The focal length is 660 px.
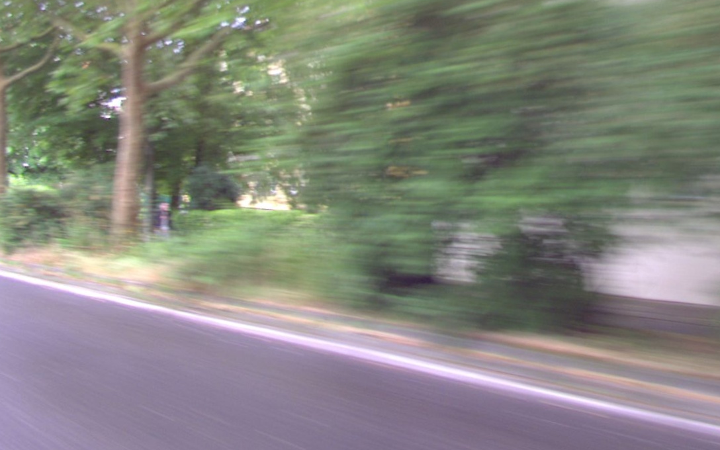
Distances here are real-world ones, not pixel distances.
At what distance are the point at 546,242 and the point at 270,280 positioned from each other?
17.2ft

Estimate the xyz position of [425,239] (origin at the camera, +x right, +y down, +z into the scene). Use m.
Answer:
(0.56, 0.12, 5.58)

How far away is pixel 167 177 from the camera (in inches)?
959

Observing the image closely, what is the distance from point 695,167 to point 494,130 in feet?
4.93

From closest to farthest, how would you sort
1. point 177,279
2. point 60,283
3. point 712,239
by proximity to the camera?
point 712,239, point 177,279, point 60,283

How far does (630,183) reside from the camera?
14.9ft

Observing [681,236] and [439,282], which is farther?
[439,282]

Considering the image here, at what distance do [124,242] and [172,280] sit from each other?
162 inches

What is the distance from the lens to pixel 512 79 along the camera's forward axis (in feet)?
16.9

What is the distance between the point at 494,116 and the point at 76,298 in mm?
7801

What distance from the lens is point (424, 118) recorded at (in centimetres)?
575

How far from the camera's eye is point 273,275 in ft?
31.1

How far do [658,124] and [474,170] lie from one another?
159cm

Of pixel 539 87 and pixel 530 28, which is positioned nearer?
pixel 530 28

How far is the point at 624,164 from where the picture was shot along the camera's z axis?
4693mm

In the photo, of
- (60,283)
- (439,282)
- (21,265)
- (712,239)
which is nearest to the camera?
(712,239)

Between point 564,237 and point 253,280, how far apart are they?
4.87 m

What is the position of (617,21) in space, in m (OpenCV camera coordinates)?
(1.94, -1.49, 4.74)

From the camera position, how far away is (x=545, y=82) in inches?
199

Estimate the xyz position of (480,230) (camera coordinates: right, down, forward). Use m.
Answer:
(0.98, 0.04, 5.25)

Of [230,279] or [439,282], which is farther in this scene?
[230,279]

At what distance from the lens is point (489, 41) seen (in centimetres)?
507

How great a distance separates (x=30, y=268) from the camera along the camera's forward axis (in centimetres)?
1346
